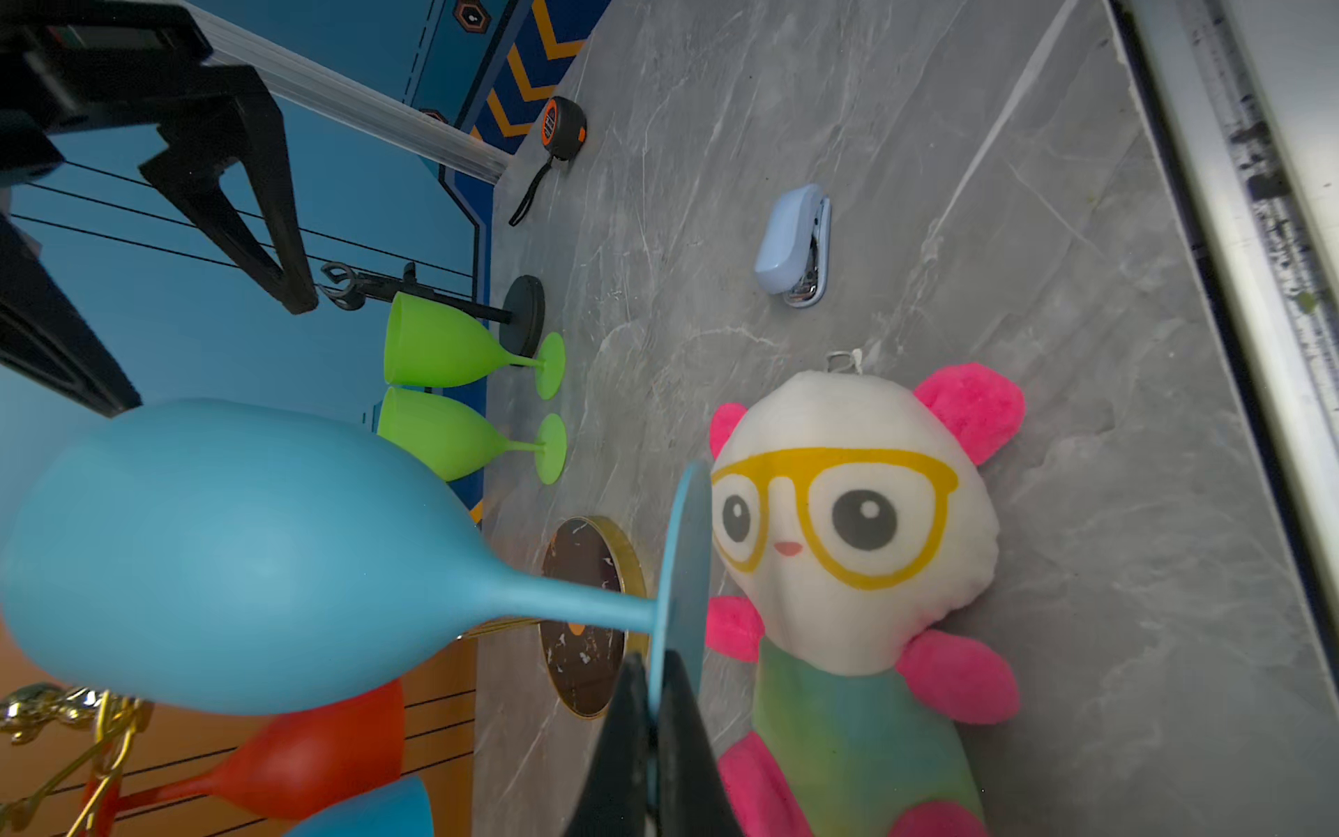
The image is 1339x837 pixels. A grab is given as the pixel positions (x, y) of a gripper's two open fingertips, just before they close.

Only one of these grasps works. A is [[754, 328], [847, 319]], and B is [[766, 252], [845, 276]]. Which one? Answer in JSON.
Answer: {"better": "B", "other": "slips"}

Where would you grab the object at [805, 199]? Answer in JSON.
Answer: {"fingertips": [[785, 321], [829, 168]]}

